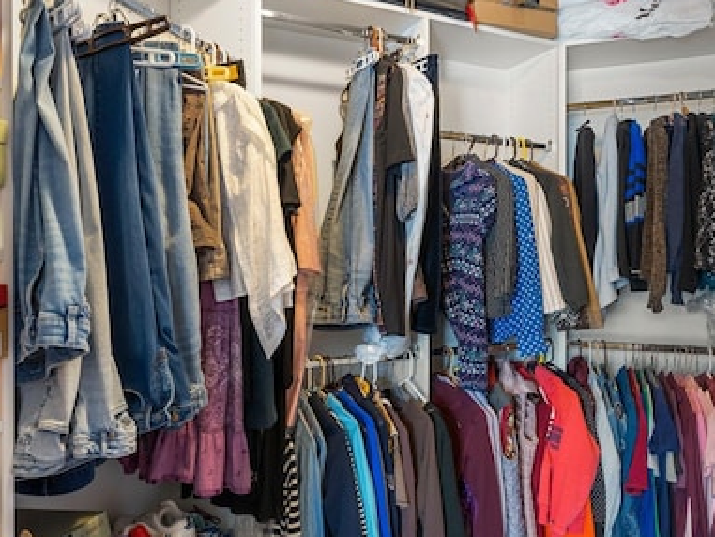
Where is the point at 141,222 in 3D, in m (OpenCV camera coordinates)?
(-0.41, -0.09, 1.01)

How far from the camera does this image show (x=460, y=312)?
1853mm

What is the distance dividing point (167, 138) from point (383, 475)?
3.88 ft

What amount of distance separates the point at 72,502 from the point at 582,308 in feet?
5.89

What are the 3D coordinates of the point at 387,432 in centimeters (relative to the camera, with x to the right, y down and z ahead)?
(10, 53, 172)

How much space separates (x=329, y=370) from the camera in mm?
2059

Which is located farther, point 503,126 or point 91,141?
point 503,126

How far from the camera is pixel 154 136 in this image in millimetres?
1142

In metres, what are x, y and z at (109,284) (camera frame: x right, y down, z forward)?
(-0.47, 0.03, 1.00)

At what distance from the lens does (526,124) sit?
244cm

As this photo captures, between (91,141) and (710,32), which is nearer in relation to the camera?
(91,141)

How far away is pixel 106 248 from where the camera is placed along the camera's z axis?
1.00 metres

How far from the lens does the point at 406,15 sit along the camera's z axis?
1.93 meters

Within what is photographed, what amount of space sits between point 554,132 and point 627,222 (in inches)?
19.5

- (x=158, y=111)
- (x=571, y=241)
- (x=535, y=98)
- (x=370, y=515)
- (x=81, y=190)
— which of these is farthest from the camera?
(x=535, y=98)

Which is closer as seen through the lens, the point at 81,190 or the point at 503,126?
the point at 81,190

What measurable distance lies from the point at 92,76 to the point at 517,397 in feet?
5.82

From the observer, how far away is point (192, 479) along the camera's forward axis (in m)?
1.26

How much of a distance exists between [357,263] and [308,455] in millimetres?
608

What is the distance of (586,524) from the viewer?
1.98 m

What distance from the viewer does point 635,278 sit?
2178 mm

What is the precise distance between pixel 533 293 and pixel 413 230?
537 mm

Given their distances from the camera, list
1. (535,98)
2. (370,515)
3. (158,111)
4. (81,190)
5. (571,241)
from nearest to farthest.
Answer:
(81,190)
(158,111)
(370,515)
(571,241)
(535,98)
